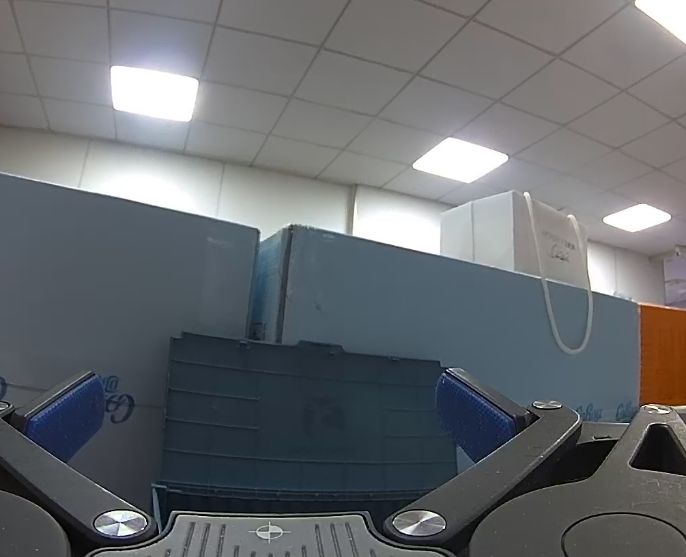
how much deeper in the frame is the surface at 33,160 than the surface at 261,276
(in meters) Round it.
3.2 m
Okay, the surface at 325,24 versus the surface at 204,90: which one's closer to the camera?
The surface at 325,24
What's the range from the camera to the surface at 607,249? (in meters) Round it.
5.3 m
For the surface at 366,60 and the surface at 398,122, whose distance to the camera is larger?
The surface at 398,122
